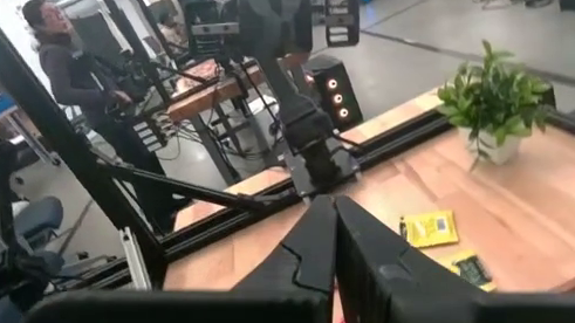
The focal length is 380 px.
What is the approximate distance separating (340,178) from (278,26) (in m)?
0.393

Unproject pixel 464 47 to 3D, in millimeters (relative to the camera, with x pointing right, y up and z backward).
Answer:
(1561, 1008, -3276)

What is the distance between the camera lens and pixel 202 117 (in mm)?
2022

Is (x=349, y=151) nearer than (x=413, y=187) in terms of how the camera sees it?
No

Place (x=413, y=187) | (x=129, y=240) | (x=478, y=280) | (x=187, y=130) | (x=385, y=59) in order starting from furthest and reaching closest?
(x=385, y=59)
(x=187, y=130)
(x=129, y=240)
(x=413, y=187)
(x=478, y=280)

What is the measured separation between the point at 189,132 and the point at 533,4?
351.8 centimetres

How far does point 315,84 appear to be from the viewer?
2807mm

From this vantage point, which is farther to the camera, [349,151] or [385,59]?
[385,59]

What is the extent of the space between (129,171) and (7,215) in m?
0.281

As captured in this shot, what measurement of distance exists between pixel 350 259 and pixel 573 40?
3375mm

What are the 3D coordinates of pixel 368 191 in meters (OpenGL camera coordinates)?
(0.143, -0.052, -0.670)

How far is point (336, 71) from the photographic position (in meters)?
2.818

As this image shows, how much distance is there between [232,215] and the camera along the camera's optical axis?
2.506 ft

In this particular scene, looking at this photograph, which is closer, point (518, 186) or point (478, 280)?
point (478, 280)

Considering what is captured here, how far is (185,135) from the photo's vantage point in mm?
2118

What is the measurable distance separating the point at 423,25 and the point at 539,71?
6.783 feet

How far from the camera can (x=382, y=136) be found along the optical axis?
768 millimetres

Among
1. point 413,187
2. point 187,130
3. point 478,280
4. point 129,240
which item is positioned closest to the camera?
point 478,280

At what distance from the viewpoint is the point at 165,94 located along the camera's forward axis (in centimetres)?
205.1

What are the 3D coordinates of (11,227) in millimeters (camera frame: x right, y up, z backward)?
(-520, -124, -730)

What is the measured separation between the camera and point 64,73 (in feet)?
6.187

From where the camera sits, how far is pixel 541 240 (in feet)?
1.446

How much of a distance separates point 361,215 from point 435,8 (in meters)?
5.208
